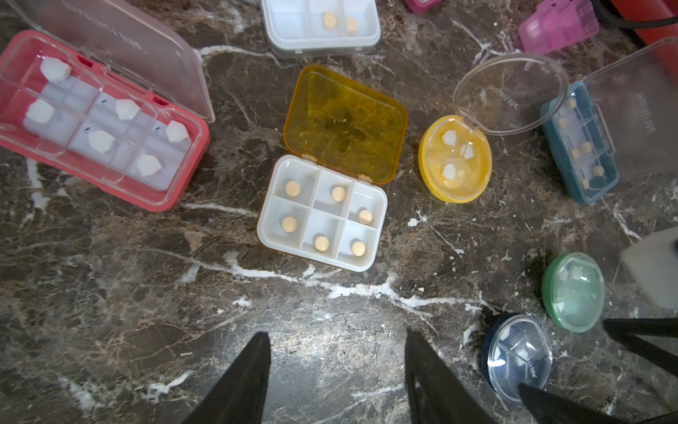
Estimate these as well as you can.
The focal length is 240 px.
**Question:** The white pillbox at pixel x=322, y=213: lateral and vertical shift needed to align the TCP?
**Answer:** left by 1.0 cm / up by 0.2 cm

**Question:** The blue pillbox at pixel x=579, y=143: lateral and vertical shift needed to align the TCP?
**Answer:** right by 27.2 cm / up by 3.3 cm

**Question:** The round yellow pillbox at pixel x=455, y=157: lateral and vertical shift needed to align the TCP?
**Answer:** right by 11.3 cm / up by 3.0 cm

**Question:** The red pillbox at pixel x=102, y=124: lateral and vertical shift needed to align the TCP?
**Answer:** left by 15.4 cm / up by 6.6 cm

**Question:** Project the fingertip-to-red pillbox at pixel x=102, y=124 vector onto the approach axis: how long is it?
**Answer:** about 10.2 cm

